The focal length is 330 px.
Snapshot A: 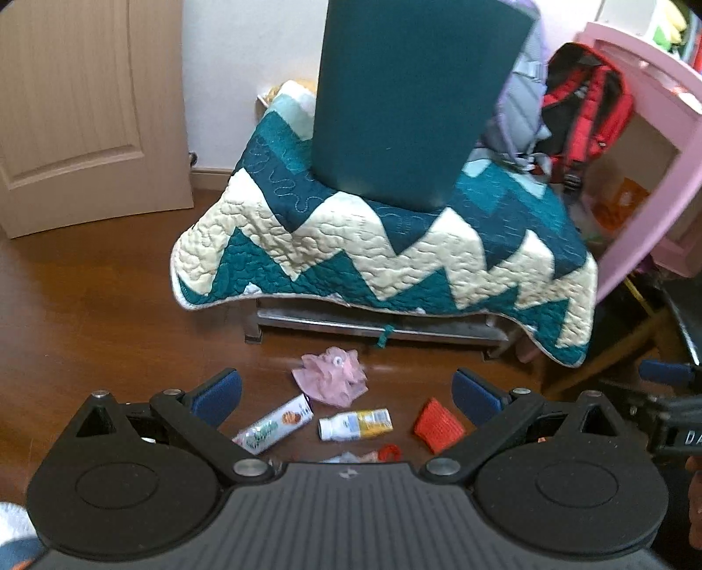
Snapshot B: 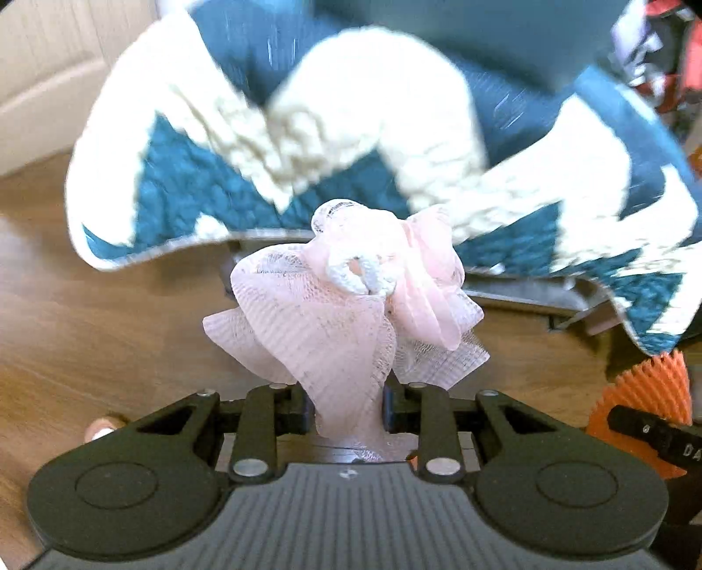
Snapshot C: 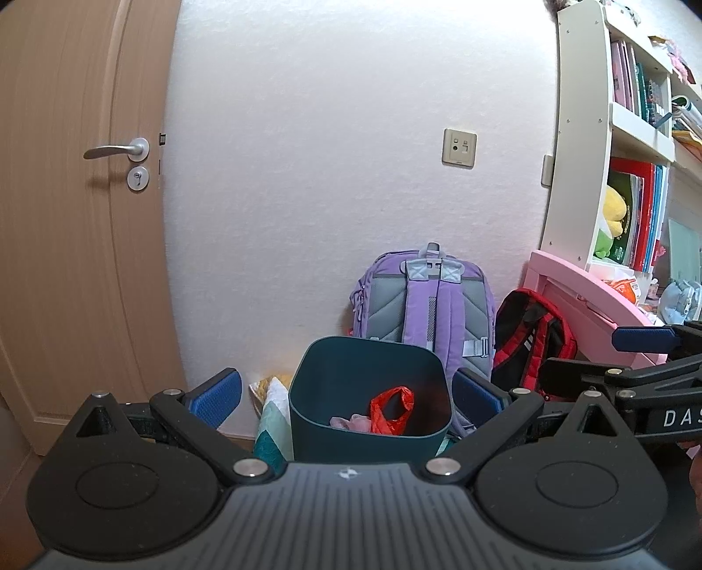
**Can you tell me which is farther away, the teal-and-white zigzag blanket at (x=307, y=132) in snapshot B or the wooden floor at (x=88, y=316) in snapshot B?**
The wooden floor

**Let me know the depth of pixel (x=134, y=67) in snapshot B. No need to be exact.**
Approximately 13cm

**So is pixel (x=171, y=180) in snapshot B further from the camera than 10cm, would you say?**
Yes

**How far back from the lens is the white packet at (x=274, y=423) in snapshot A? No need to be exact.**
Approximately 53cm

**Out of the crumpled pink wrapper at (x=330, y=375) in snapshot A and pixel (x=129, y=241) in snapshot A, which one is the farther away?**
Pixel (x=129, y=241) in snapshot A

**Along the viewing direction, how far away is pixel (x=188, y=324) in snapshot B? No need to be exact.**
Approximately 45cm

